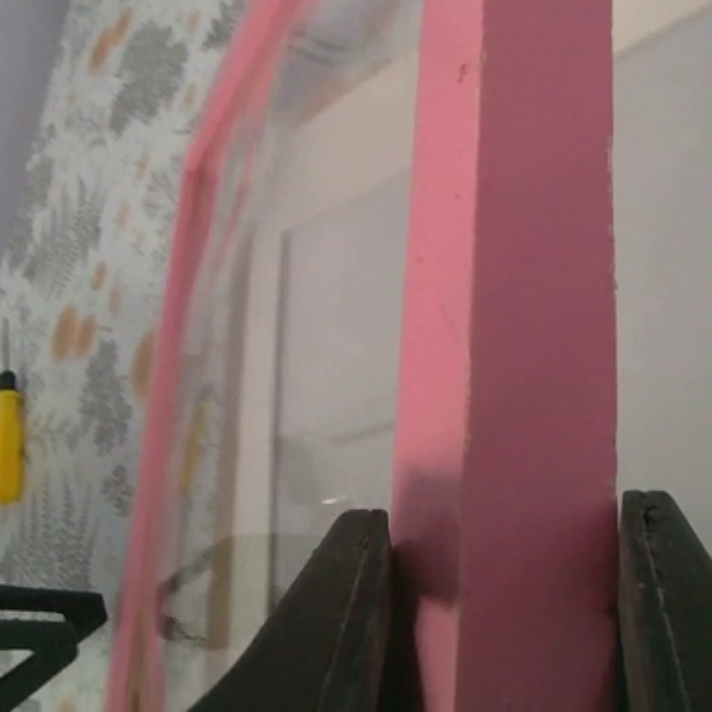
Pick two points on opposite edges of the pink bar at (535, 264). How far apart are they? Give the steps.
Actual span ≈ 2.6 cm
Opposite edges: (408, 264), (612, 264)
Apparent span = 612 - 408 = 204 px
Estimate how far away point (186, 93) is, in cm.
48.5
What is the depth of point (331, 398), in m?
0.297
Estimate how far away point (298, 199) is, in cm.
35.1
